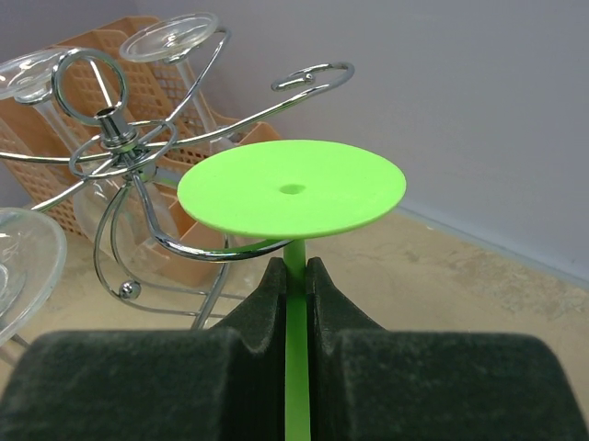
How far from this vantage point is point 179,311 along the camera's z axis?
0.496m

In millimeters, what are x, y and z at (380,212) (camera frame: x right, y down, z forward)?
(22, -4, 99)

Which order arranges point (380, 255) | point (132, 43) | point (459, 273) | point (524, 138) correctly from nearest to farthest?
point (132, 43), point (524, 138), point (459, 273), point (380, 255)

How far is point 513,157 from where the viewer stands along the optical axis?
452mm

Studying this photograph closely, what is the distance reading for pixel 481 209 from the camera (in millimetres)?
527

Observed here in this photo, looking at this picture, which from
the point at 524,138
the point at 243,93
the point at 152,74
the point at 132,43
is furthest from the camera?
the point at 243,93

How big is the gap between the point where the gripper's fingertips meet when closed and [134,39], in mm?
208

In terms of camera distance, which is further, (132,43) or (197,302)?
(197,302)

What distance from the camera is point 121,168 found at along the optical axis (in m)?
0.188

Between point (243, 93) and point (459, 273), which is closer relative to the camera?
point (459, 273)

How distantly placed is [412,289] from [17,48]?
814mm

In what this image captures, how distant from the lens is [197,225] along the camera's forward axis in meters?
0.495

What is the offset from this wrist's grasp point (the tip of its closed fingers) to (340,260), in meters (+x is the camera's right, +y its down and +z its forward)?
(0.061, 0.036, 0.385)

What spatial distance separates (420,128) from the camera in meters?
0.515

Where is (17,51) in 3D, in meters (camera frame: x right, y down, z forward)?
(-0.527, -0.324, 0.667)

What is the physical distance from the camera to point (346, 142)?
0.621 m

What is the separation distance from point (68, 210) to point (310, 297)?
0.593 metres

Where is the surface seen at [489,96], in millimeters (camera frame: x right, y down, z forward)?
(226, -155, 430)

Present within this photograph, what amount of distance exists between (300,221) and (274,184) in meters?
0.024

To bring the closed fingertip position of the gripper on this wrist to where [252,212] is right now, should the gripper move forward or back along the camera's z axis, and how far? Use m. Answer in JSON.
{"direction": "back", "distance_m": 0.047}

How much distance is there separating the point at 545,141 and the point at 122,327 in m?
0.587

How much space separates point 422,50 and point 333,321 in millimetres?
463

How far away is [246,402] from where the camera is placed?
47 millimetres

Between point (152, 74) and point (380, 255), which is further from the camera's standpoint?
point (152, 74)

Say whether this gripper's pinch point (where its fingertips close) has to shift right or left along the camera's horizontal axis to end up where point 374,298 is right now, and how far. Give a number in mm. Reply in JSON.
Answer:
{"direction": "right", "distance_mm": 99}

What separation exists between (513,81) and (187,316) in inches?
19.58

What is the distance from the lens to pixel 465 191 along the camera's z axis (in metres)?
0.527
